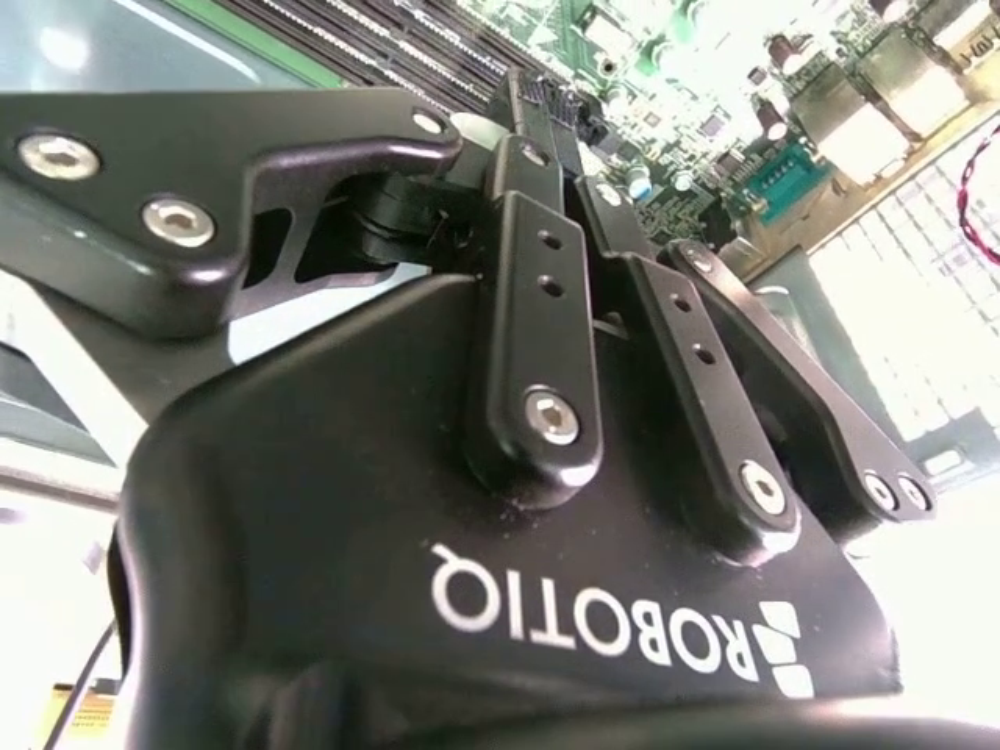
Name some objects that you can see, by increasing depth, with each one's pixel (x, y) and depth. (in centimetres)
- red twisted wire: [967, 228], 16.6 cm
- green circuit board: [683, 82], 20.0 cm

